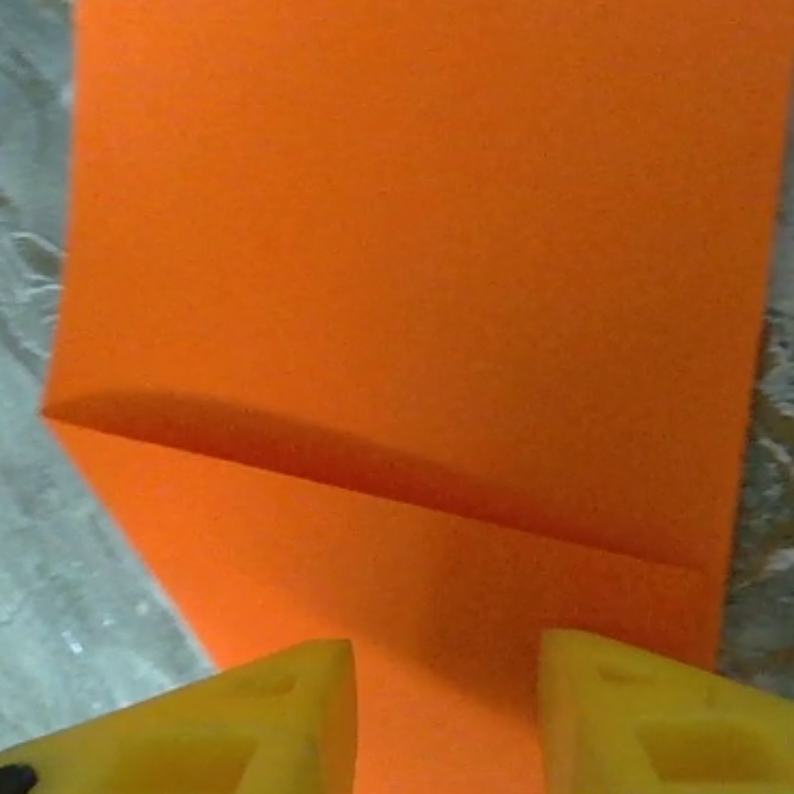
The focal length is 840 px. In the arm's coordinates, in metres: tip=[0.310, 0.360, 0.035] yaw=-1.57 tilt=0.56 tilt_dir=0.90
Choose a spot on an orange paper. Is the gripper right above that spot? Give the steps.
Orange paper: pixel (429, 125)
Where the gripper would land: (494, 630)
Gap right in the picture ≈ -0.007 m
Gap up in the picture ≈ 0.062 m
Picture right, in the arm's axes = (cos(yaw), sin(yaw)) = (cos(-1.57), sin(-1.57)) = (0.001, -1.000)
Picture up, in the arm's axes = (-sin(yaw), cos(yaw)) = (1.000, 0.001)
Move = gap right × picture right + gap up × picture up = -0.007 × (0.001, -1.000) + 0.062 × (1.000, 0.001) = (0.062, 0.007) m
New position = tip + move = (0.310, 0.360) + (0.062, 0.007) = (0.372, 0.367) m
Distance to move = √(0.062² + 0.007²) = 0.062 m
Lined up (within 0.02 m)? 0.062 ≥ 0.02, so no
